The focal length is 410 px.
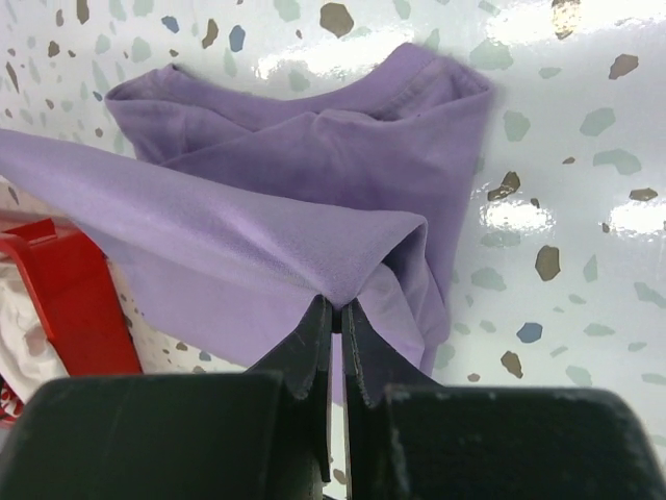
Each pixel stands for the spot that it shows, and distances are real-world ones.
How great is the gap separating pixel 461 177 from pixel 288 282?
116 mm

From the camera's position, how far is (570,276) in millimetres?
216

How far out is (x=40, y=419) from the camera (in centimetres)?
3.2

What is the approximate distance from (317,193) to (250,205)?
94 mm

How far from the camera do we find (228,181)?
28.8 cm

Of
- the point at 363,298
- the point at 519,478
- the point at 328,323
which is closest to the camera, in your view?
the point at 519,478

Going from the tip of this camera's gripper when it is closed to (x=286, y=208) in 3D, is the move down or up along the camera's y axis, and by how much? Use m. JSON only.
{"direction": "up", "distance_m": 0.038}

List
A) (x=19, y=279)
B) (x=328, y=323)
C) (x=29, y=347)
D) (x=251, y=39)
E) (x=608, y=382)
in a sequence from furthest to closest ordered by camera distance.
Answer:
1. (x=19, y=279)
2. (x=29, y=347)
3. (x=251, y=39)
4. (x=608, y=382)
5. (x=328, y=323)

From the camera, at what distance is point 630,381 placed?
0.730 feet

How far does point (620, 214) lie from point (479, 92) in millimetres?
90

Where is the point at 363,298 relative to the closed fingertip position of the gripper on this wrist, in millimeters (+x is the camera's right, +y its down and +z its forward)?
(10, -2, 5)

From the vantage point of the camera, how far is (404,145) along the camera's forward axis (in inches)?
8.46

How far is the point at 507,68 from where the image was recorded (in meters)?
0.193

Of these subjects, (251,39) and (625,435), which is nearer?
(625,435)

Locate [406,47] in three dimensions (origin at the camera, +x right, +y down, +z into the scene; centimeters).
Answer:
(3.3, -10.6, 20.6)

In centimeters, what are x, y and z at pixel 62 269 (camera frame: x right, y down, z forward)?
(-26.1, 1.2, 38.0)

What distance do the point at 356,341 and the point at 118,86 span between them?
0.308 meters

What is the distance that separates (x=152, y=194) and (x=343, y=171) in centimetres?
10.8

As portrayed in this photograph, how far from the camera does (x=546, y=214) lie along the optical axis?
0.210 meters

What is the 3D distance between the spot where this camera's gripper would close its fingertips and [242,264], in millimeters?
45

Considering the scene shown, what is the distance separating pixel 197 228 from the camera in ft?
0.566

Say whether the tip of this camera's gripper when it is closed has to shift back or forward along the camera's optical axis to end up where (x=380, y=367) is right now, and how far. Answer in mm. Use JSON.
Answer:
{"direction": "back", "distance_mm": 67}

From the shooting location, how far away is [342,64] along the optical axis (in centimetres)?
22.9

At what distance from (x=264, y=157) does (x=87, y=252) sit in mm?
253

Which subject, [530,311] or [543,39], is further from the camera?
[530,311]

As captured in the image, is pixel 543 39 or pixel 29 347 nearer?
pixel 543 39

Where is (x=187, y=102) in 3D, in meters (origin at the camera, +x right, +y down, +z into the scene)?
(-0.107, -0.107, 0.283)
